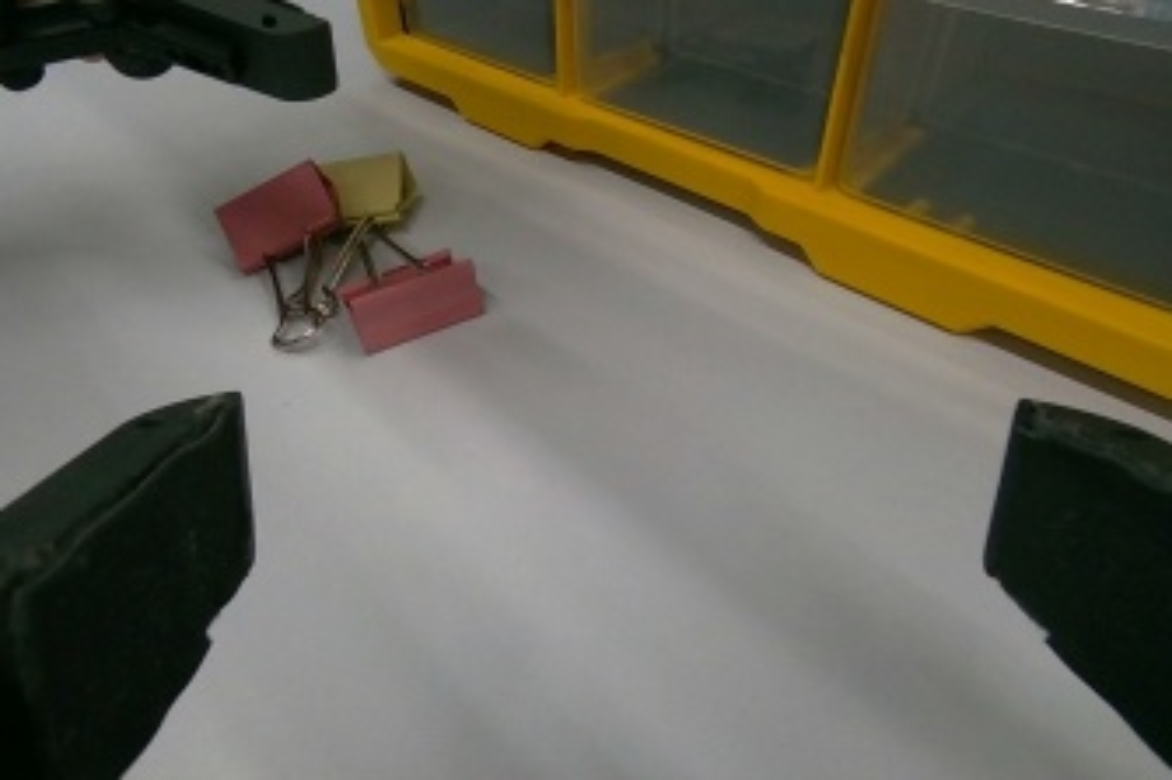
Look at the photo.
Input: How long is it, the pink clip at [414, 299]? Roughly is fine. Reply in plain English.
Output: Approximately 0.04 m.
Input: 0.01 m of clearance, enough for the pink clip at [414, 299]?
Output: No
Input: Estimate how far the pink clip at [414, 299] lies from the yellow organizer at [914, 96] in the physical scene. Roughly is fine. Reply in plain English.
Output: About 0.16 m, straight-line.
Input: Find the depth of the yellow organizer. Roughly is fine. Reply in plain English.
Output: The yellow organizer sits about 0.22 m away.
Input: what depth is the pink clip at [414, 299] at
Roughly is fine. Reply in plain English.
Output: Somewhere near 0.24 m.
